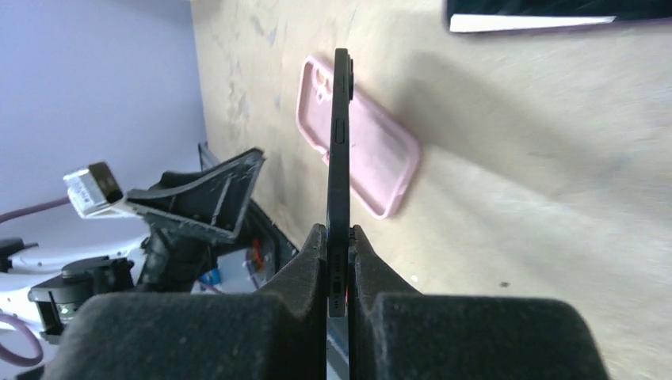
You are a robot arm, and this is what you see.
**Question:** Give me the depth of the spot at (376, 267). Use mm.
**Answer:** 95 millimeters

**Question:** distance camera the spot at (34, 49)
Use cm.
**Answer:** 54.1 centimeters

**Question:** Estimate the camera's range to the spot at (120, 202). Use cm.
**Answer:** 33.1 centimeters

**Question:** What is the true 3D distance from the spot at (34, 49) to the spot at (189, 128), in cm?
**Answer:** 26.4 centimeters

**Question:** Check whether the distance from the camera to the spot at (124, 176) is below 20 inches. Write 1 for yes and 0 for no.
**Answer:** 0

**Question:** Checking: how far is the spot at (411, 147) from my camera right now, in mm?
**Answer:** 241 millimeters

